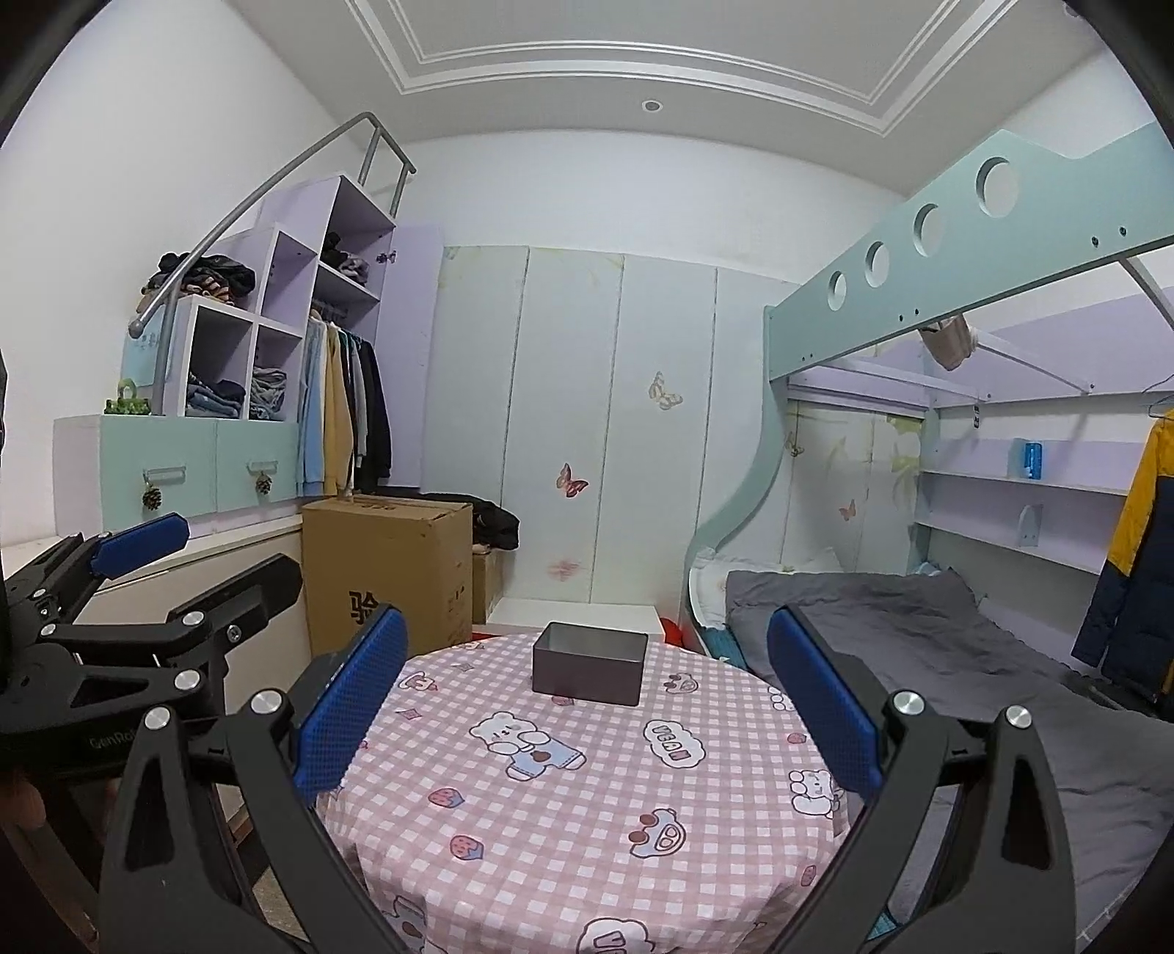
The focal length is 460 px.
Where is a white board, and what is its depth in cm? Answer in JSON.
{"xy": [572, 289], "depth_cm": 173.6}
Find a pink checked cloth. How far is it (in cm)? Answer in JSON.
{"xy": [499, 816], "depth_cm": 31.0}
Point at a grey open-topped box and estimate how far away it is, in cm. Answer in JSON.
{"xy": [588, 664], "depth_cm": 53.1}
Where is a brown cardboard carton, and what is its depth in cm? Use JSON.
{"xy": [486, 564], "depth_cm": 151.8}
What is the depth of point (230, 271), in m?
0.82
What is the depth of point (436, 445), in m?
1.78
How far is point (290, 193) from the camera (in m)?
1.16
